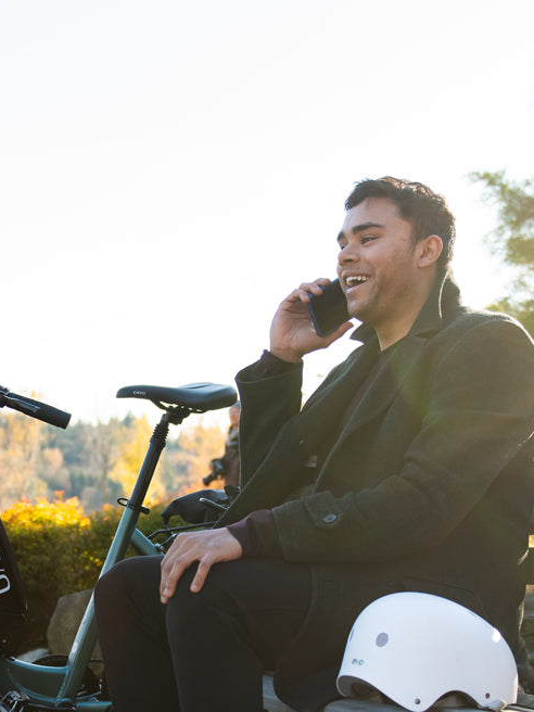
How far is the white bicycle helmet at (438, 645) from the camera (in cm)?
193.1
